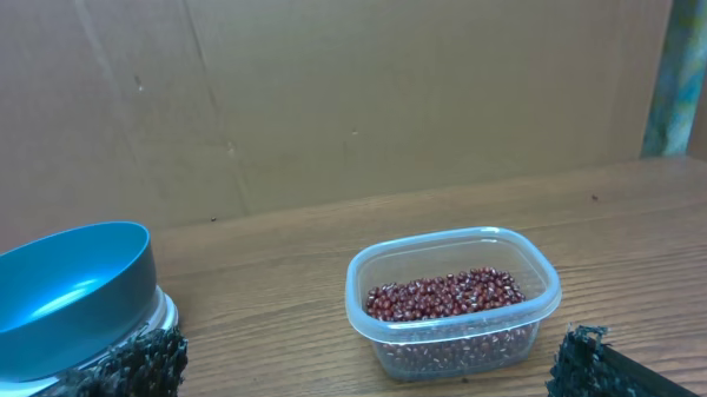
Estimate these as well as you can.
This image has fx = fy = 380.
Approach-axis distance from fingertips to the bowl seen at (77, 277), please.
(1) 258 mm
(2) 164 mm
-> (1)
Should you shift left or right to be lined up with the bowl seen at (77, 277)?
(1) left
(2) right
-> (1)
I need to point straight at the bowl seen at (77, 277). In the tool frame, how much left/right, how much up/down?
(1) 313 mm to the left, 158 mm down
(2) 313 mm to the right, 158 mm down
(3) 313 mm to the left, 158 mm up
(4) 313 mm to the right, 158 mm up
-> (1)
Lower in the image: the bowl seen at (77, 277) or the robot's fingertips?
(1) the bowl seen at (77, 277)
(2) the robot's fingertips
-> (2)
